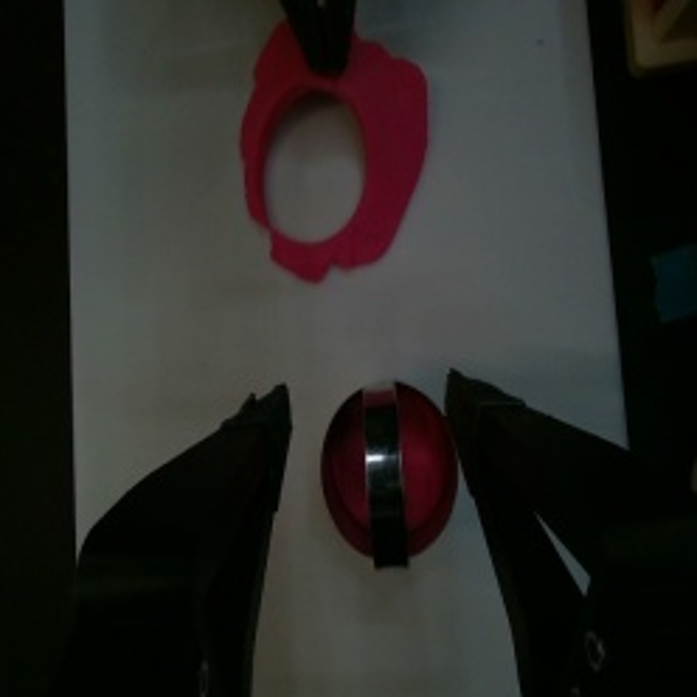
distance camera to the cutter seen at (x=378, y=479): 14 centimetres
estimated depth of the spot at (x=274, y=583): 20 centimetres
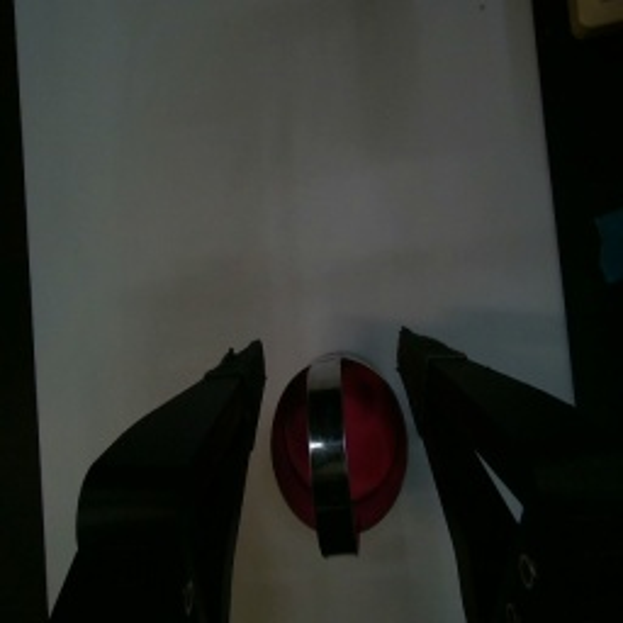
distance camera to the cutter seen at (x=334, y=444): 11 centimetres
estimated depth of the spot at (x=495, y=234): 17 centimetres
